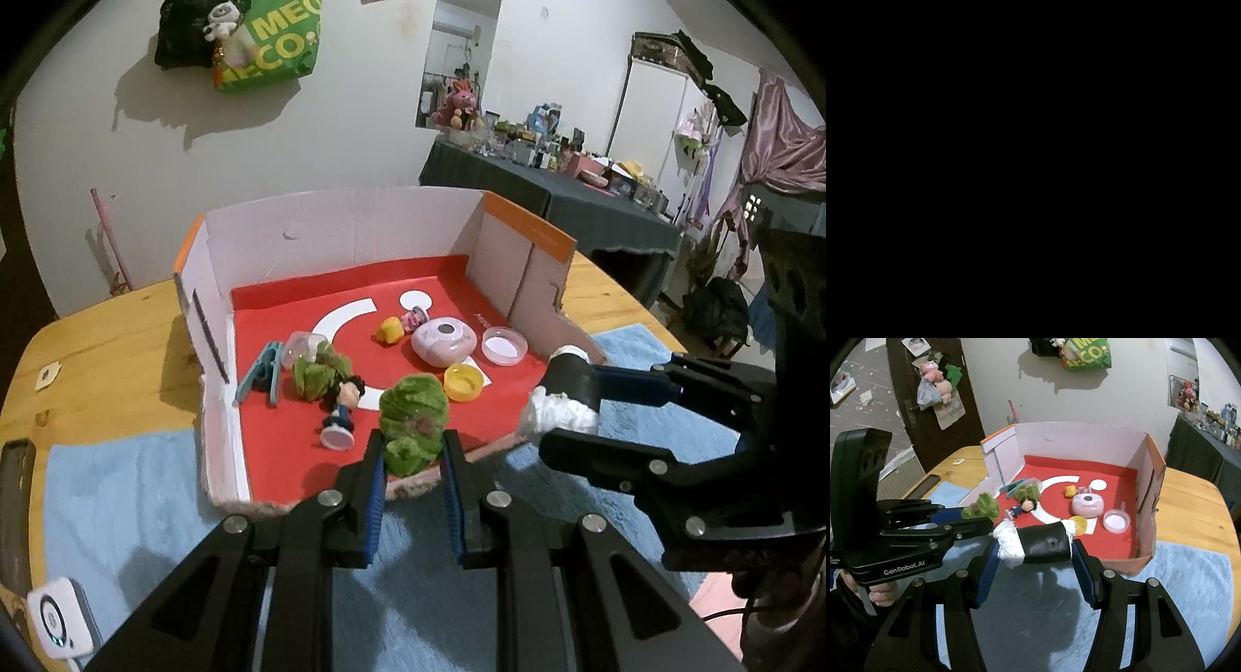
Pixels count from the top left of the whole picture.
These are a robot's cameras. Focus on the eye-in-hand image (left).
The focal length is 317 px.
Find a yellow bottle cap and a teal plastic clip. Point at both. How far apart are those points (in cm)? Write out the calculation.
Yellow bottle cap: pixel (463, 383), depth ~ 24.1 cm
Teal plastic clip: pixel (260, 372), depth ~ 22.1 cm
Offset in the image plane ~ 15.5 cm
Depth offset = 24.1 - 22.1 = 2.0 cm
Distance = sqrt(offset in the image plane**2 + depth offset**2) = sqrt(15.5**2 + 2.0**2) = 15.6 cm
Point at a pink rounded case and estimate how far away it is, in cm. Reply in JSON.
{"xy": [443, 341], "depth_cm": 24.8}
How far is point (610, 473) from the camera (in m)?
0.086
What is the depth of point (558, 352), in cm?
14.9
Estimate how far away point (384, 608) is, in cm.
13.1
